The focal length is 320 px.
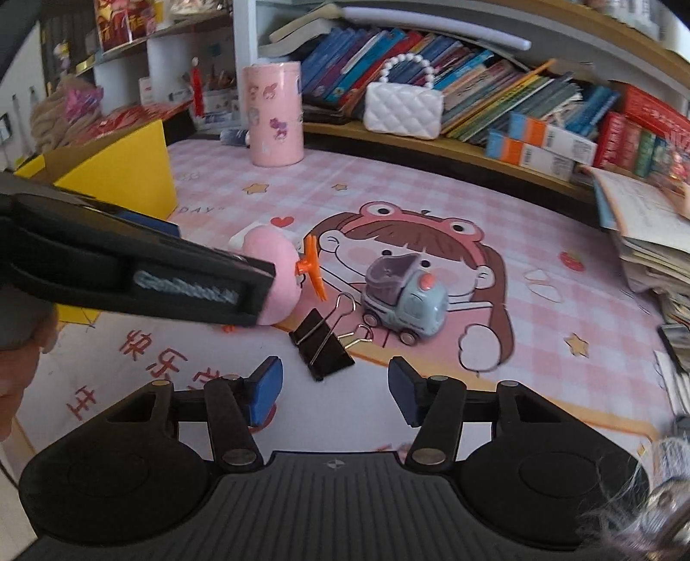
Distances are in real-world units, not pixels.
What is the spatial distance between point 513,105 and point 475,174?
14.1 cm

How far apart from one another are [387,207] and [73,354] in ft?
1.16

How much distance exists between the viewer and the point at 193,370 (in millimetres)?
193

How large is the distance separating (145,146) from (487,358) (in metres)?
0.37

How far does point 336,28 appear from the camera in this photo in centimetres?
45.3

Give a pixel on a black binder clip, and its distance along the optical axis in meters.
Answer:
[321,340], 0.201 meters

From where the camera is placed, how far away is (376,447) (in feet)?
0.52

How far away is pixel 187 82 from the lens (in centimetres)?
71.2

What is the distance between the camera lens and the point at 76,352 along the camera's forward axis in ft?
0.63

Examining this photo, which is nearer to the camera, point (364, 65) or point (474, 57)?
point (474, 57)

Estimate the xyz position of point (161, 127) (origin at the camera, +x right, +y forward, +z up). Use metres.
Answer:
(-0.200, 0.299, 0.184)

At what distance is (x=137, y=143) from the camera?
0.855 ft

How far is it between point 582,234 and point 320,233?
0.36 metres

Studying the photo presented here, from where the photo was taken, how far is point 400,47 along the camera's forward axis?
42.7cm

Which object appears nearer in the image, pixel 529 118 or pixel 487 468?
pixel 487 468

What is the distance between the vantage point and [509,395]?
0.258 ft

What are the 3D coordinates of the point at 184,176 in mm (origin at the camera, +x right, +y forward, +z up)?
(-238, 451, 175)

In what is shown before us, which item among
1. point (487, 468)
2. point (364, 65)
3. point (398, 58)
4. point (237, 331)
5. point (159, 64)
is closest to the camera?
point (487, 468)

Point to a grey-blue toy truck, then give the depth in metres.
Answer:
(403,291), 0.201 metres
